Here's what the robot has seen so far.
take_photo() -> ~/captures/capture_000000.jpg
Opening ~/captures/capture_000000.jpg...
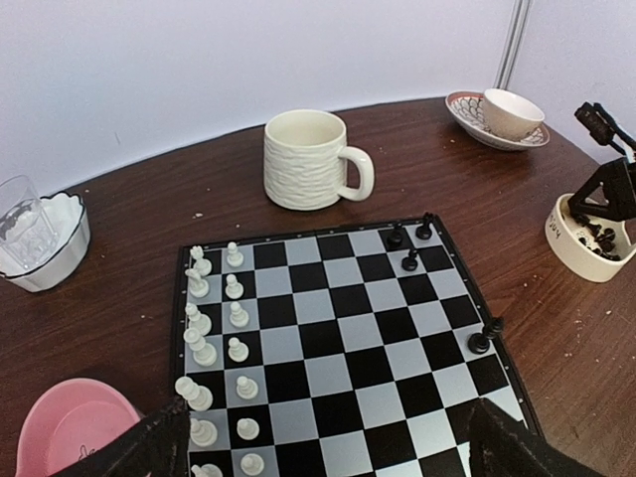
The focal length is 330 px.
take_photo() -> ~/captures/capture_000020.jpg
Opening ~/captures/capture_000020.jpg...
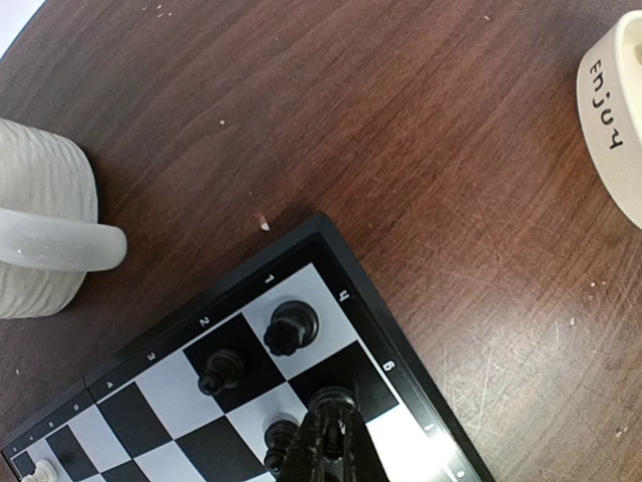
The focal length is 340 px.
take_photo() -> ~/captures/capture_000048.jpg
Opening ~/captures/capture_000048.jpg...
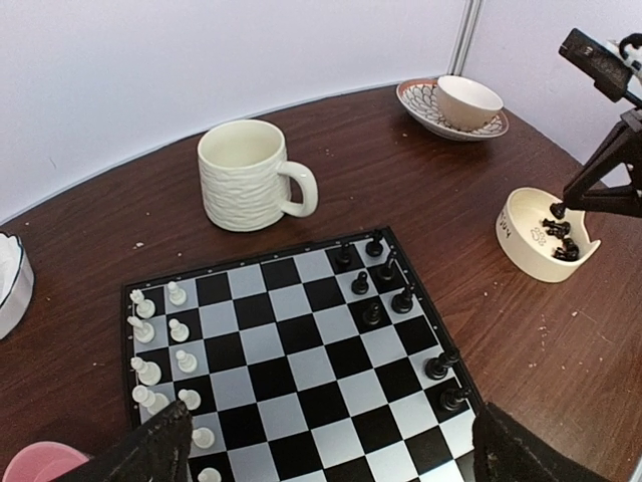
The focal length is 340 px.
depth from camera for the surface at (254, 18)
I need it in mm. 418
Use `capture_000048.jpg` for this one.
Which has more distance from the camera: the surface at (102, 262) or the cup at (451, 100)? cup at (451, 100)
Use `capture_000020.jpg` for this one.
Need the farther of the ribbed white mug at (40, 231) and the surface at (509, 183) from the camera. surface at (509, 183)
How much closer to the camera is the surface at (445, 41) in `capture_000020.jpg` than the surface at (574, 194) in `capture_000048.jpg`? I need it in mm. 70
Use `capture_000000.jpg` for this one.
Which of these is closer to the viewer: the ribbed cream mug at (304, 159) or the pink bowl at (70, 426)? pink bowl
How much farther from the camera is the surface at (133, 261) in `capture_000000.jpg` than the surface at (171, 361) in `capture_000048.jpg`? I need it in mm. 80
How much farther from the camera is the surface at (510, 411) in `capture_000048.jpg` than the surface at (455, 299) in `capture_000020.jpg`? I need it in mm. 117
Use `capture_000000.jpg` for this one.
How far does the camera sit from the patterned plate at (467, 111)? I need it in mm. 576
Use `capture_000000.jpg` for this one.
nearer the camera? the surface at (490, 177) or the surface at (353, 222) surface at (353, 222)
